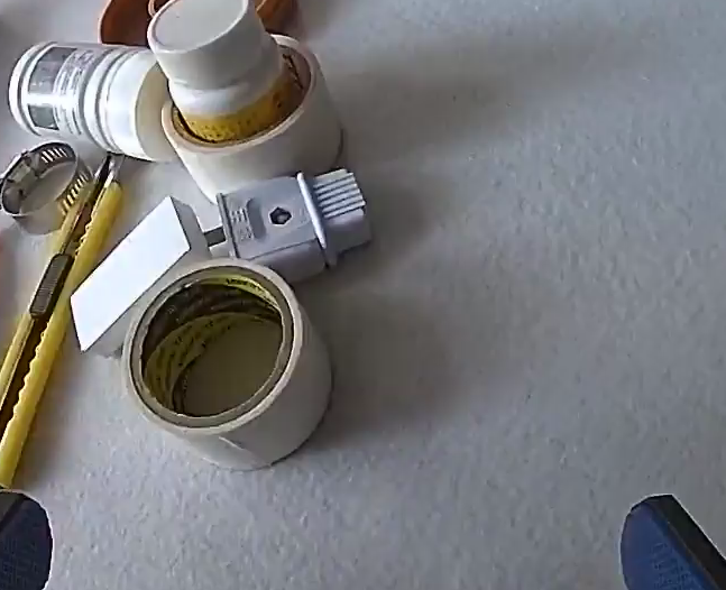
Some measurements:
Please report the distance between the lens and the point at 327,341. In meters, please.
0.183 m
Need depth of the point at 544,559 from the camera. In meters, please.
0.143 m
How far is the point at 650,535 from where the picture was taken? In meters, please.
0.098 m
